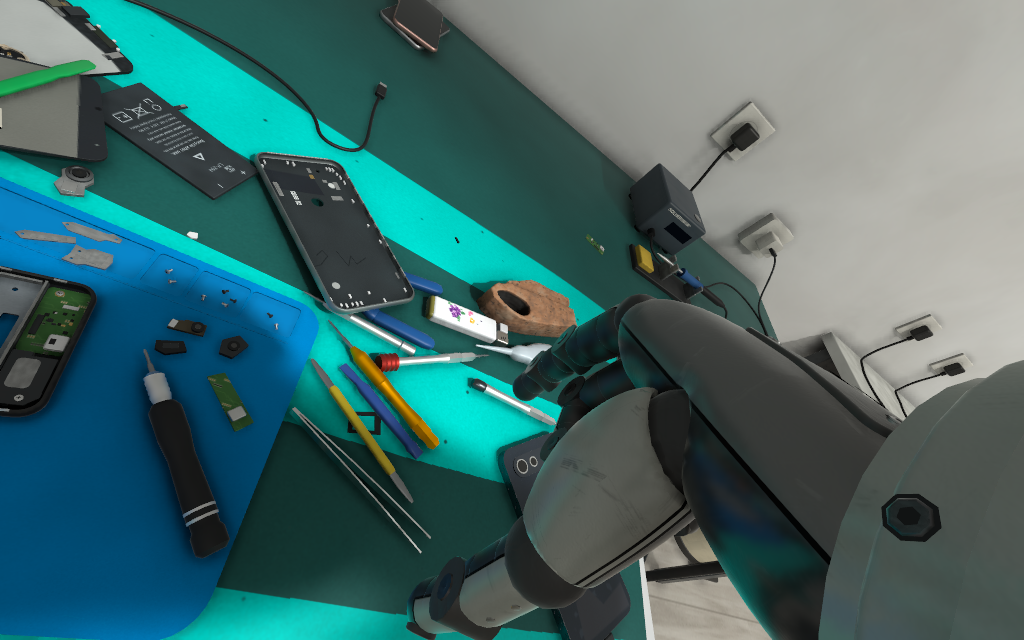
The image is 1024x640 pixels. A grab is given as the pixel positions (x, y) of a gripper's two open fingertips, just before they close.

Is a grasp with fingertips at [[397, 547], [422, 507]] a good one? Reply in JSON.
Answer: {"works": false, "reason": "slips"}

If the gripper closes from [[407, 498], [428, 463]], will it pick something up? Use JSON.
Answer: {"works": false, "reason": "misses"}

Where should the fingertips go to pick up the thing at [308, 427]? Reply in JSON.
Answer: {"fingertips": [[339, 496], [374, 460]]}

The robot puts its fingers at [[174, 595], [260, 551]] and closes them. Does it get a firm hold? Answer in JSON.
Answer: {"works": false, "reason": "slips"}

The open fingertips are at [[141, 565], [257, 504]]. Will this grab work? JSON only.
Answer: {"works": true}

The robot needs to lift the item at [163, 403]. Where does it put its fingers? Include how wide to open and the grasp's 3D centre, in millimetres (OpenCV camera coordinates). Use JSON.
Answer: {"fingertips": [[131, 465], [216, 436]], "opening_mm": 36, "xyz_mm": [-172, 67, 221]}

